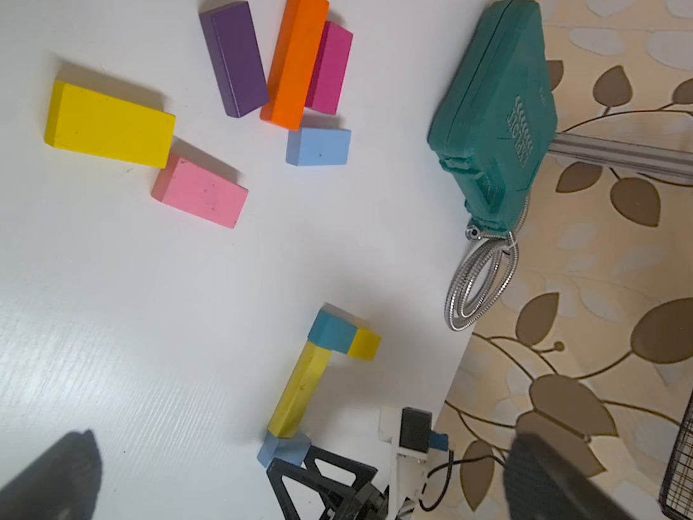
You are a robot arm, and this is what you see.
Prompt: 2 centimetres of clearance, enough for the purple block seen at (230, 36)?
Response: No.

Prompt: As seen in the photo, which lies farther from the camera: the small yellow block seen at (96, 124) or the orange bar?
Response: orange bar

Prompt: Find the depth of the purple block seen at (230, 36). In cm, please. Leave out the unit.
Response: 25.5

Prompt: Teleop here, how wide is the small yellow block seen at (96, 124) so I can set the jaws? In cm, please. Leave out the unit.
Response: 2.9

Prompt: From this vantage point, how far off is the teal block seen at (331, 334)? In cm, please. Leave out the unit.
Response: 41.6

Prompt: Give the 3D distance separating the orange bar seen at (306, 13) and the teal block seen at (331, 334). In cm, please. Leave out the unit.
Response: 27.1

